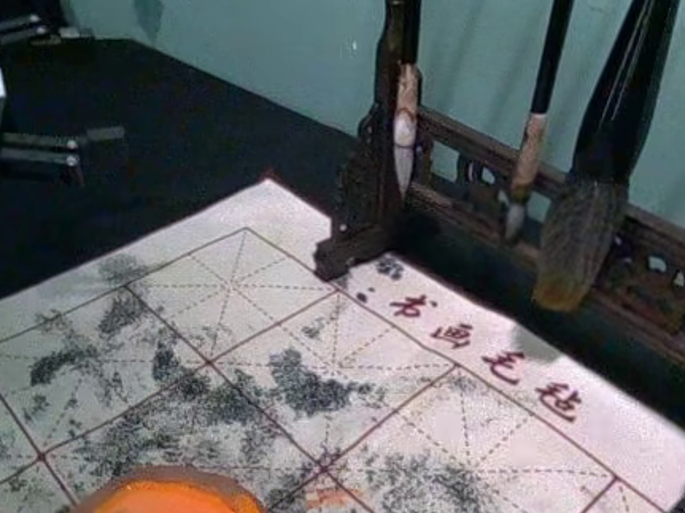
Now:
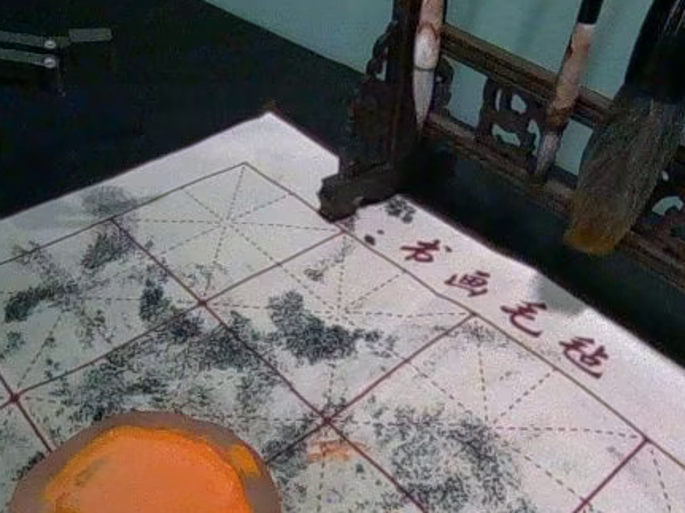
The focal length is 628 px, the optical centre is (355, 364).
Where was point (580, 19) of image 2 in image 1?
[533, 110]
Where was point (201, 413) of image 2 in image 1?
[209, 465]
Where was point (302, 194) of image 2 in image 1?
[299, 256]
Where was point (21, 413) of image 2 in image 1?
[48, 470]
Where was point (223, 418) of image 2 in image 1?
[229, 469]
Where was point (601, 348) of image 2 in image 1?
[575, 393]
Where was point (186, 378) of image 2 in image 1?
[195, 433]
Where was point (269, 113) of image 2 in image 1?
[267, 180]
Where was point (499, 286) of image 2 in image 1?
[481, 338]
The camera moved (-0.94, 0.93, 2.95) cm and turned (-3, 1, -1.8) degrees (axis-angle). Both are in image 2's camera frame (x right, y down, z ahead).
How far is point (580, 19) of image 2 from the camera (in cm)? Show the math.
Match in image 1: (533, 110)
Lens distortion: small
With the camera's turn undone = (533, 110) rotated by (3, -1, 1.8) degrees = (534, 78)
Disparity in y = 78 - 19 = 59 px
Pixels from centre = 78 - 364 = -286 px
Depth = (focal length * move down - pixels from centre * move ahead) / disparity = (628 * 0.93 - (-286) * 2.95) / 59 = (584.04 - (-843.7)) / 59 = 1427.74 / 59 = 24.2 cm
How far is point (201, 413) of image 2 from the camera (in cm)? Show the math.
Match in image 1: (209, 465)
Lens distortion: small
With the camera's turn undone = (209, 465) rotated by (3, -1, 1.8) degrees = (196, 427)
Disparity in y = 427 - 413 = 14 px
Pixels from centre = 427 - 364 = 63 px
Depth = (focal length * move down - pixels from centre * move ahead) / disparity = (628 * 0.93 - 63 * 2.95) / 14 = (584.04 - 185.85) / 14 = 398.19 / 14 = 28.4 cm
